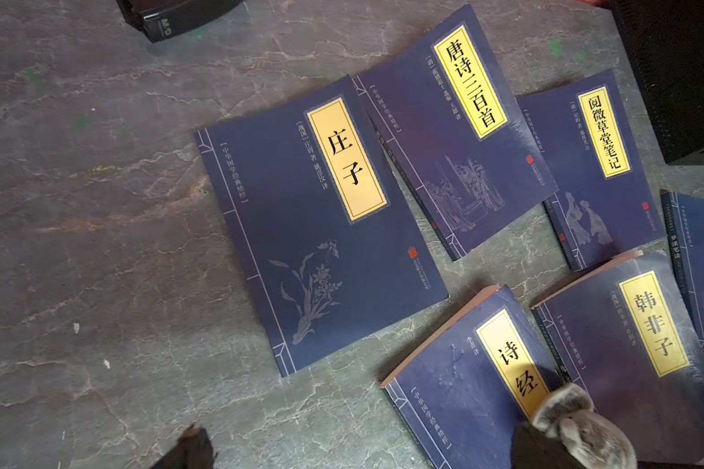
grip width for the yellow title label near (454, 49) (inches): 1.3
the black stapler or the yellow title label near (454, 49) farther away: yellow title label
